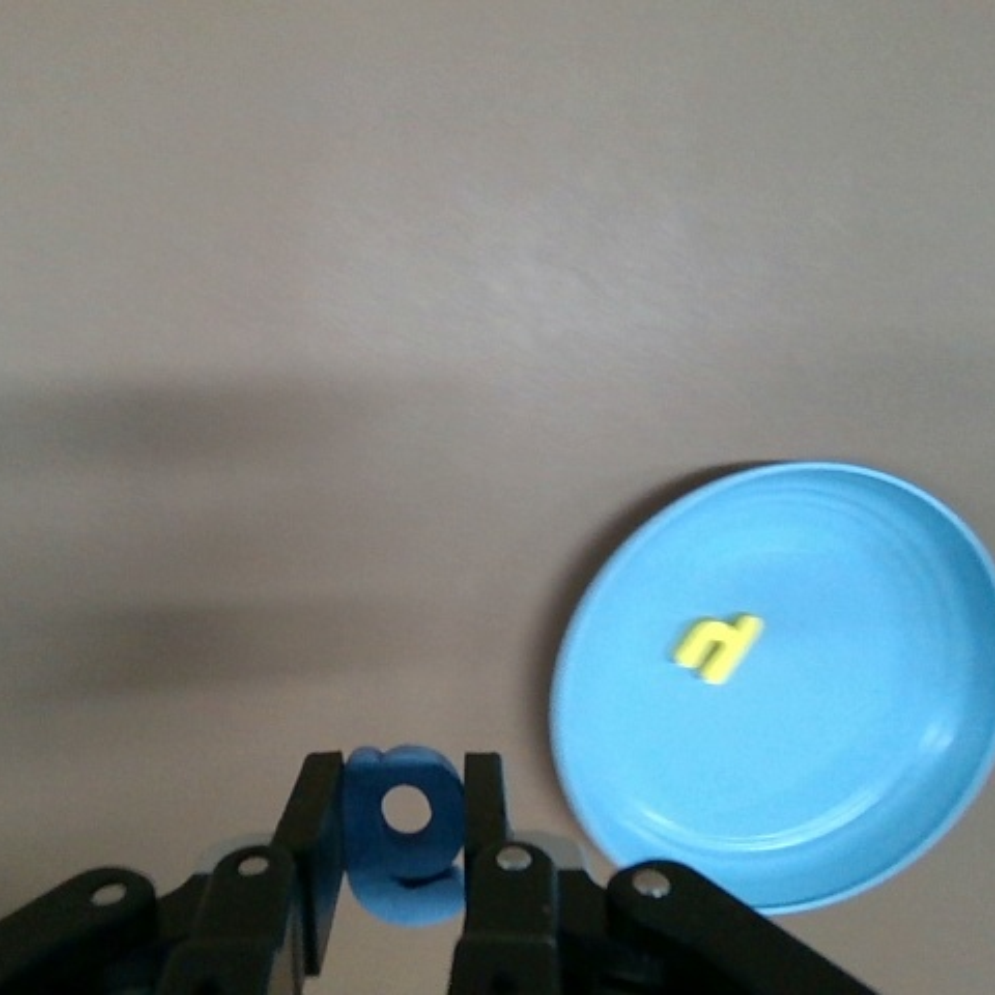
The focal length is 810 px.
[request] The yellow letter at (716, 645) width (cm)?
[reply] roughly 2.6 cm
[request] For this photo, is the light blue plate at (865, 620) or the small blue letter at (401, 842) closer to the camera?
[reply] the small blue letter
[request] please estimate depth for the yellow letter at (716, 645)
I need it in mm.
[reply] roughly 337 mm
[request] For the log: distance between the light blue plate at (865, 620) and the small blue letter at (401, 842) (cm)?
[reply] roughly 26.9 cm
